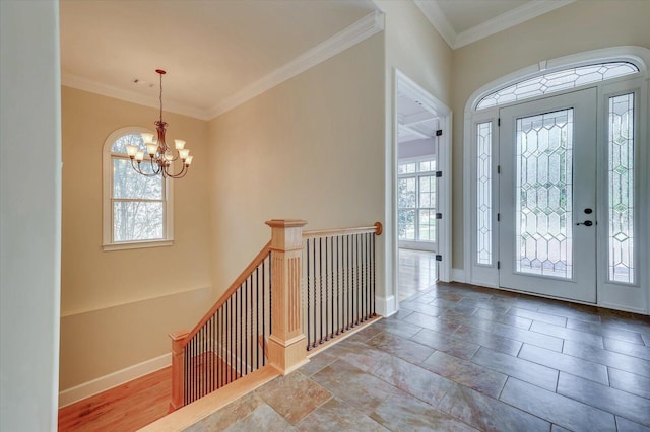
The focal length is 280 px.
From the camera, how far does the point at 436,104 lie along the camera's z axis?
145 inches

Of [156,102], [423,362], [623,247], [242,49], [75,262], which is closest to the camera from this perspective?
[423,362]

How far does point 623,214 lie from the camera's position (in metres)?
2.91

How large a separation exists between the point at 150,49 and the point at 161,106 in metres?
1.69

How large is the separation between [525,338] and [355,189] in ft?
6.75

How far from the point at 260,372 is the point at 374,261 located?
4.96ft

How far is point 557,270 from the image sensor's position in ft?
10.8

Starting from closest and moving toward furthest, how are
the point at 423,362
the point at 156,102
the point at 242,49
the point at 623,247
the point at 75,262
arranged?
1. the point at 423,362
2. the point at 623,247
3. the point at 242,49
4. the point at 75,262
5. the point at 156,102

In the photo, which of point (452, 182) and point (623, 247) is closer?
point (623, 247)

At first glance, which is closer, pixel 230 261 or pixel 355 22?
pixel 355 22

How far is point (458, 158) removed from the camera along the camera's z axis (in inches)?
157

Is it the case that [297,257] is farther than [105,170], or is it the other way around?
[105,170]

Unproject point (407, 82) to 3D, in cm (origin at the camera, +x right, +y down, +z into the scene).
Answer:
(93, -150, 312)

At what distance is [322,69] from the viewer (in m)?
3.52

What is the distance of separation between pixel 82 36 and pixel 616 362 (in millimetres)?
5964

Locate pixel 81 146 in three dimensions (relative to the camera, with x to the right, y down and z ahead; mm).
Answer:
(-3820, -1092, 4348)

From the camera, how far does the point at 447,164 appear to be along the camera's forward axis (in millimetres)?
3967

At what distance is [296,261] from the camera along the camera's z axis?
6.64 ft

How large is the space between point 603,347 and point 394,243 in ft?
5.91

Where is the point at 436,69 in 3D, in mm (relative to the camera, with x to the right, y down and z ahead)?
(1482, -1956, 3689)

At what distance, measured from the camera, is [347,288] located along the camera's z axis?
2.93m

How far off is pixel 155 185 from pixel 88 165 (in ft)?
3.27

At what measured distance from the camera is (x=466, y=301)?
3.25 meters
